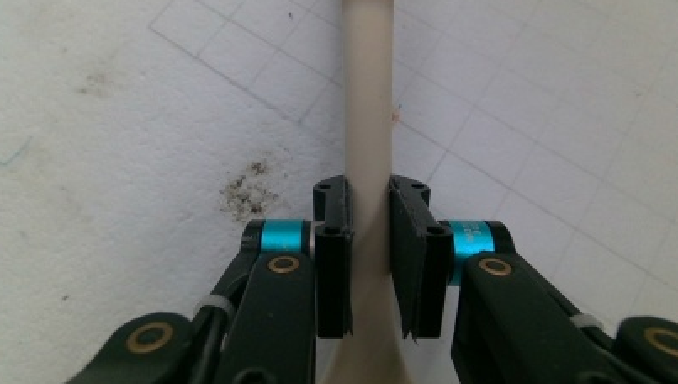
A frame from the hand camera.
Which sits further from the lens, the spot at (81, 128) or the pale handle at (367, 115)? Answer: The spot at (81, 128)
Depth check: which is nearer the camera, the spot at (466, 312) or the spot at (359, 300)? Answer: The spot at (466, 312)
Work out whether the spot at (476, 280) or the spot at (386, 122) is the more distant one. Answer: The spot at (386, 122)
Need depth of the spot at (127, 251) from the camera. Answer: 11.9 cm
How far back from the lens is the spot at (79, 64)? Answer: 13.5 cm
